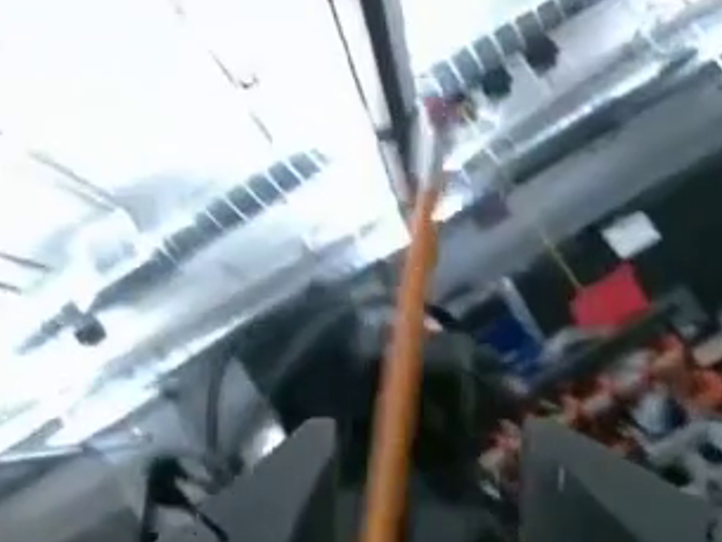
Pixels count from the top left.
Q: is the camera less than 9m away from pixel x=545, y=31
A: yes
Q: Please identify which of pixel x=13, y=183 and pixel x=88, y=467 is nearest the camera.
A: pixel x=13, y=183
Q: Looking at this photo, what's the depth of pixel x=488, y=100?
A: 4.65m
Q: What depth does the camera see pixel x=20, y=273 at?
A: 3.97m
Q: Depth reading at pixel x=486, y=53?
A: 4.36m
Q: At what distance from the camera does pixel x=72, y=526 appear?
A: 4.27m
